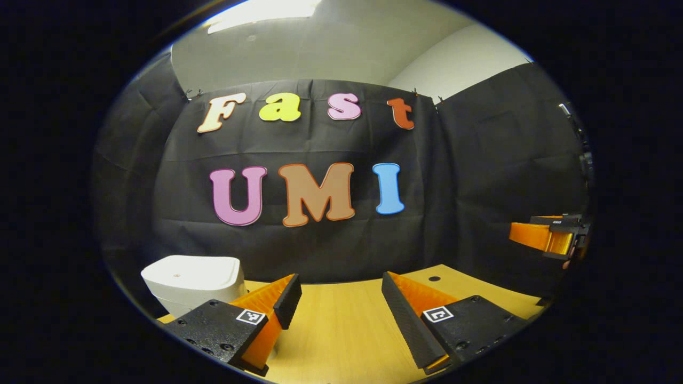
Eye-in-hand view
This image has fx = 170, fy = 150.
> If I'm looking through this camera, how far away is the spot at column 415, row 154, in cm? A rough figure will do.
Approximately 80 centimetres.
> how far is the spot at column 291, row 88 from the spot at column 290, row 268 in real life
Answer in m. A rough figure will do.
Approximately 1.08 metres.
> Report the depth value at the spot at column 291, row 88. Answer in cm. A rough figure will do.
Approximately 76 centimetres.
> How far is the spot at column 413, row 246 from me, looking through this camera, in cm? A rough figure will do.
Approximately 76 centimetres.
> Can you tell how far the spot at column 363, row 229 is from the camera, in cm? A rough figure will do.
Approximately 76 centimetres.
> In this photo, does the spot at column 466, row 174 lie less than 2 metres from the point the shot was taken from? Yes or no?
Yes.
